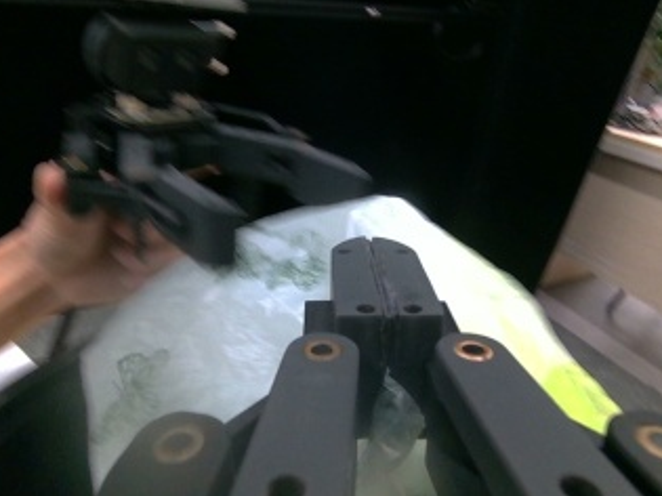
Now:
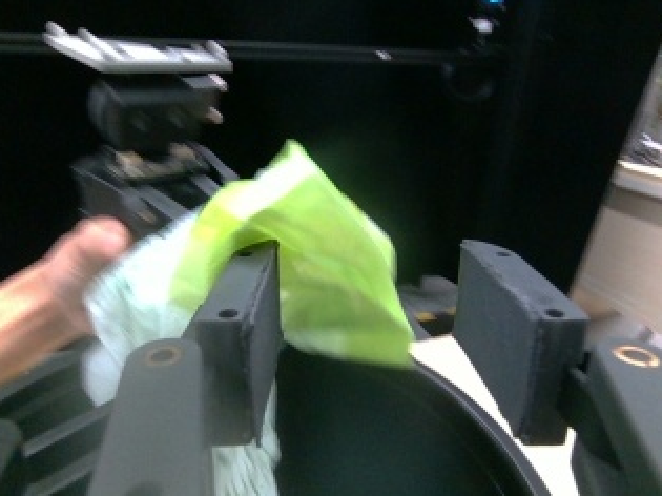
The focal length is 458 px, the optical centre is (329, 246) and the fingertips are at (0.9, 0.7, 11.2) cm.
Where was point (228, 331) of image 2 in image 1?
[319, 393]
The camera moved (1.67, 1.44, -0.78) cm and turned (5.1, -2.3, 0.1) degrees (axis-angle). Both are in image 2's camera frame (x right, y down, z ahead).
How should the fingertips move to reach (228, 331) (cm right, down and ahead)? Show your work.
Match in image 1: (319, 393)
Lens distortion: small
Without the rotation = (319, 393) rotated by (-5.1, 2.3, -0.1) degrees = (338, 439)
Shift in x = 338 - 228 = 110 px
Pixels from centre = 338 - 329 = 9 px
Depth = (focal length * move right - pixels from centre * move ahead) / shift = (458 * 1.67 - 9 * (-0.78)) / 110 = (764.86 - (-7.02)) / 110 = 771.88 / 110 = 7.0 cm
Right of the camera = (x - centre x) * depth / focal length = (228 - 329) * 7.0 / 458 = -1.5 cm
Down from the camera = (y - centre y) * depth / focal length = (331 - 246) * 7.0 / 458 = 1.3 cm
From the fingertips = (right, down, depth) - fingertips = (-1.5, 1.3, 7.0) - (0.9, 0.7, 11.2) = (-2.4, 0.6, -4.2) cm
Is that point where the fingertips would close? maybe
